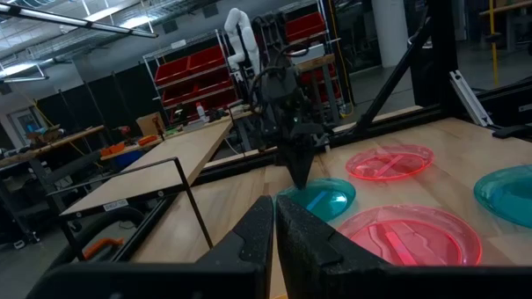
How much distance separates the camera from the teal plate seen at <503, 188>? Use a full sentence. The teal plate seen at <503, 188> sits 37.7cm from the camera.
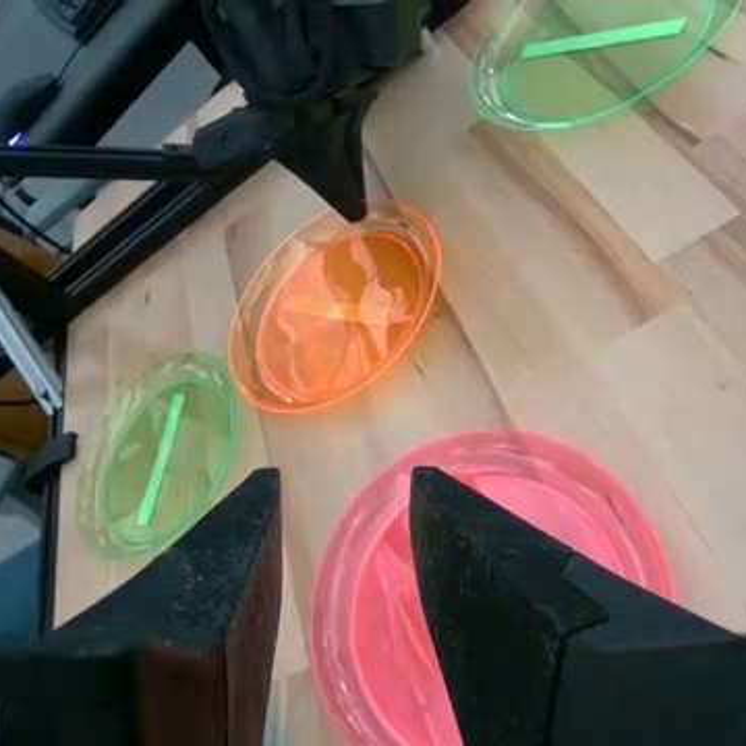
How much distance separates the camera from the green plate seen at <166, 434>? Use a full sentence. The green plate seen at <166, 434> sits 48.1cm from the camera.
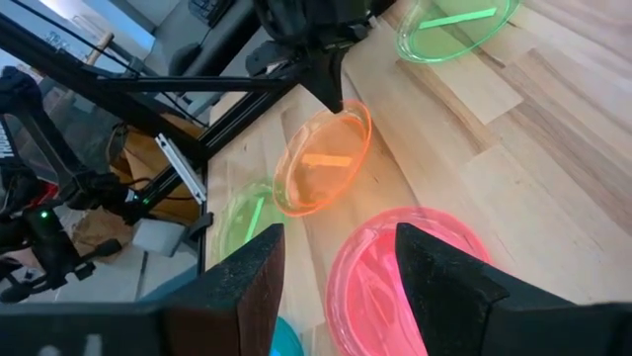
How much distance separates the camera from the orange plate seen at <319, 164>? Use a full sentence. The orange plate seen at <319, 164> sits 44.1cm from the camera.
